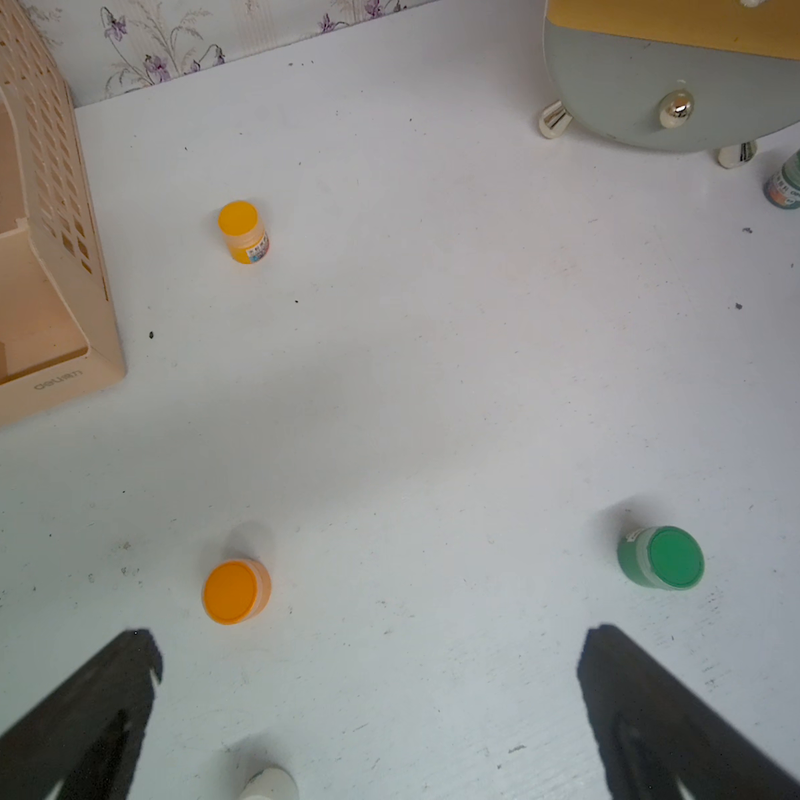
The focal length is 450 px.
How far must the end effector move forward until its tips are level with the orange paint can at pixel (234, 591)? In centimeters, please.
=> 12.0cm in the pointing direction.
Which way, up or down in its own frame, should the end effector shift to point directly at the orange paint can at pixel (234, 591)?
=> The gripper should go down.
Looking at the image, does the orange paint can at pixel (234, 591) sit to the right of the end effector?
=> no
